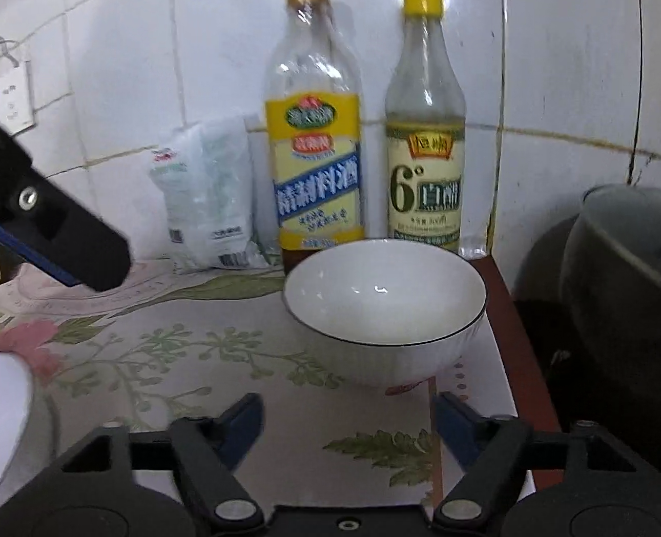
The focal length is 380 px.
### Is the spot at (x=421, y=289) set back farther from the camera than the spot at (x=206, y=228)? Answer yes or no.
no

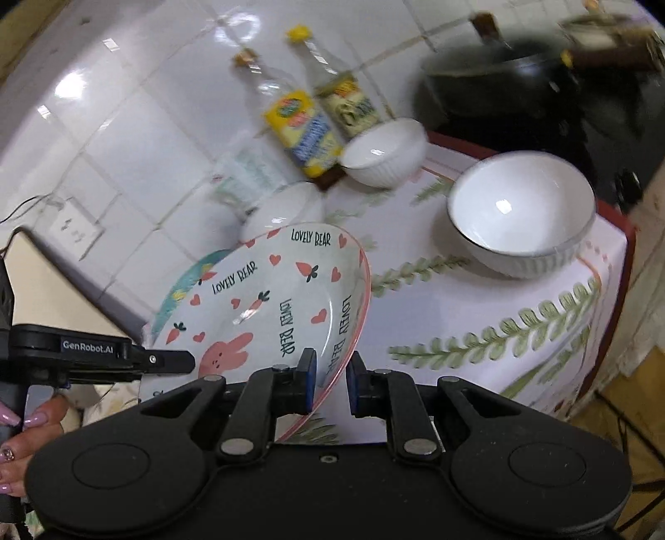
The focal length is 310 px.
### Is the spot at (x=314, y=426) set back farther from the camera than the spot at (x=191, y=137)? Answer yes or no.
no

